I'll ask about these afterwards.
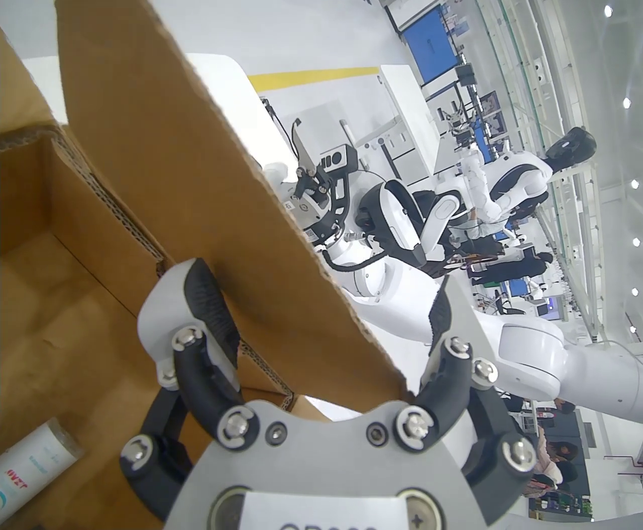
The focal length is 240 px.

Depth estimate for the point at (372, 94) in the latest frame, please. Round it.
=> 2.9 m from the camera.
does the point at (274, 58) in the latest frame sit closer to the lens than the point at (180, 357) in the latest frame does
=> nope
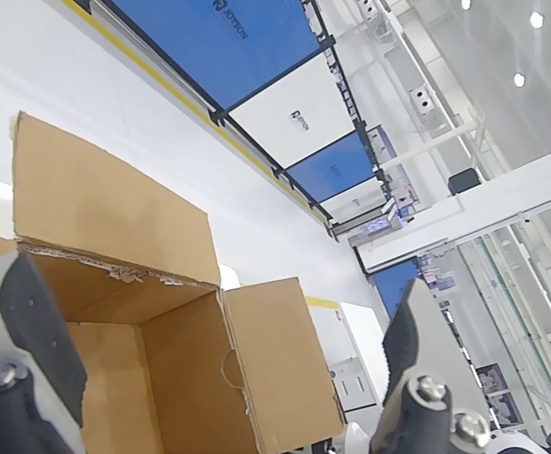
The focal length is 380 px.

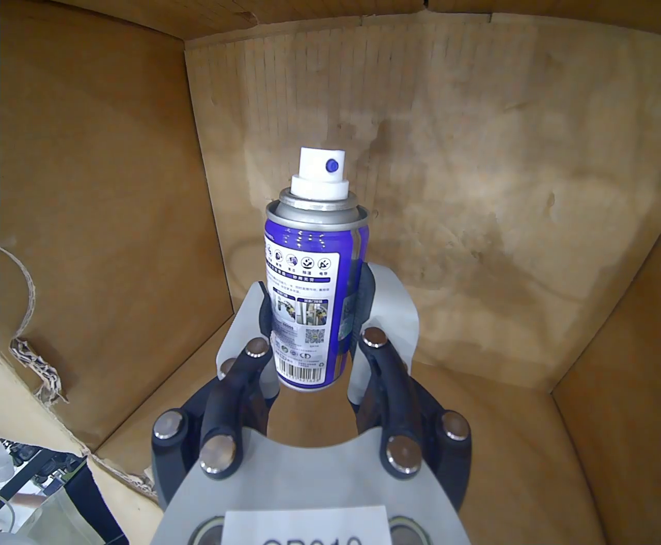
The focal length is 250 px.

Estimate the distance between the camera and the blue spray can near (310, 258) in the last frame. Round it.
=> About 0.1 m.
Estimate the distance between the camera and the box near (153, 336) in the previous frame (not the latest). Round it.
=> 0.5 m.
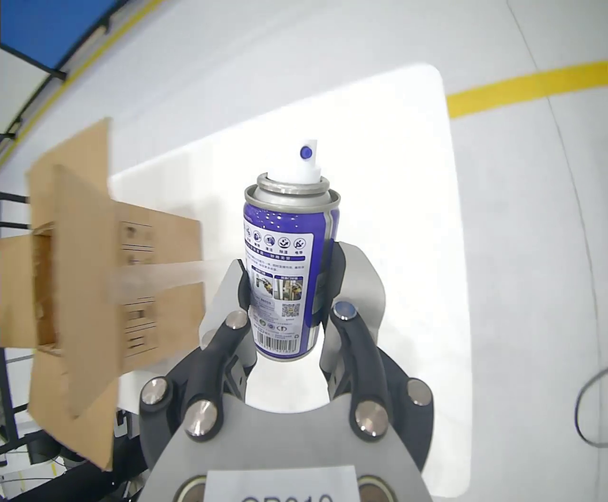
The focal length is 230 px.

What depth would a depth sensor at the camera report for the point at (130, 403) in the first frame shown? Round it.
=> Its depth is about 0.2 m.
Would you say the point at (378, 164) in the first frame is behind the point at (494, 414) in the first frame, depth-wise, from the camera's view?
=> yep
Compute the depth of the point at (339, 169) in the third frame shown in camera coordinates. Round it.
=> The depth is 0.1 m.
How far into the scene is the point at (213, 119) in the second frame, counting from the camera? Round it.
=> The depth is 3.3 m.
